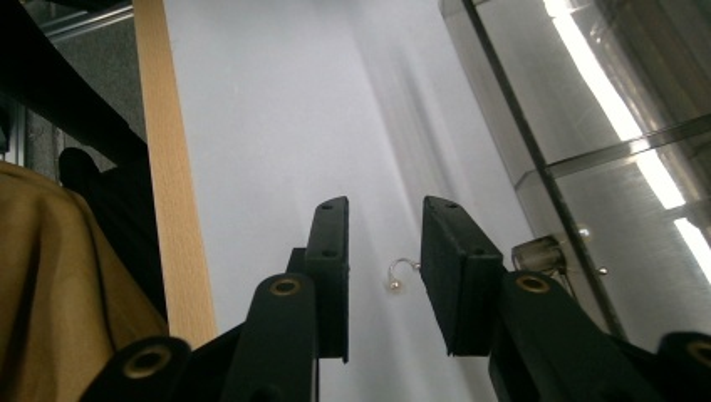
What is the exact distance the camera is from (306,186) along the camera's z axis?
16.1cm

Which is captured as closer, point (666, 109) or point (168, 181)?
point (666, 109)

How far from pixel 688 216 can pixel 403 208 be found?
0.108 metres

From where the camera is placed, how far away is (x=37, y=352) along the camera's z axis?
0.630 ft

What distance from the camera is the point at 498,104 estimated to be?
0.159 meters

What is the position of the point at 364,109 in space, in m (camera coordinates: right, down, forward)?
(0.005, -0.042, 0.167)

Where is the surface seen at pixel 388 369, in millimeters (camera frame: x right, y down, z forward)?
(13, 64, 139)

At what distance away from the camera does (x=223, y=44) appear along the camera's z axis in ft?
0.612

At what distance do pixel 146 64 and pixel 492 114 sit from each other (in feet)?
0.645

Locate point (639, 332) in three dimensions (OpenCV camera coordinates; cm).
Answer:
(10.3, 4.7, 13.0)

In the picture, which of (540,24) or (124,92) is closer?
(540,24)

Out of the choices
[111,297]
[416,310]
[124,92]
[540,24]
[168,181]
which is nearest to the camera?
[416,310]

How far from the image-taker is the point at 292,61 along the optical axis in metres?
0.179

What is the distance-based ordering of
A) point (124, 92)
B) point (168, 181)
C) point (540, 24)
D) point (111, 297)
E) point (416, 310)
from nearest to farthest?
1. point (416, 310)
2. point (540, 24)
3. point (168, 181)
4. point (111, 297)
5. point (124, 92)

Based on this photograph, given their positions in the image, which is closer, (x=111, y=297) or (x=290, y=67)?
(x=290, y=67)

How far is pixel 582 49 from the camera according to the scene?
0.160 m

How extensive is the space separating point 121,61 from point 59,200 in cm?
93.4

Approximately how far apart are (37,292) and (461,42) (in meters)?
0.267

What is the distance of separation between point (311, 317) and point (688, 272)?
0.486ft

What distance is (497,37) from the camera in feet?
0.549

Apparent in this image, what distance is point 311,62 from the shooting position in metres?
0.177

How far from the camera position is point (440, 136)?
0.159m

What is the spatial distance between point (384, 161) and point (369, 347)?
77mm
